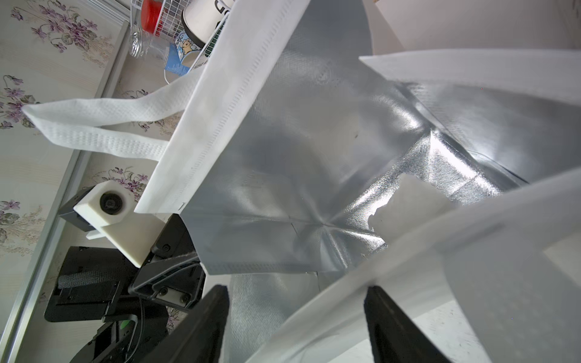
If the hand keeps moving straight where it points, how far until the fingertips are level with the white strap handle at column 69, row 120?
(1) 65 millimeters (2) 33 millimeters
(1) 65 millimeters
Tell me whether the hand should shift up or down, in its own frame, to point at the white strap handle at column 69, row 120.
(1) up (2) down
(1) up
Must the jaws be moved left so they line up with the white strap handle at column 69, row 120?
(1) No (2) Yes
(2) Yes
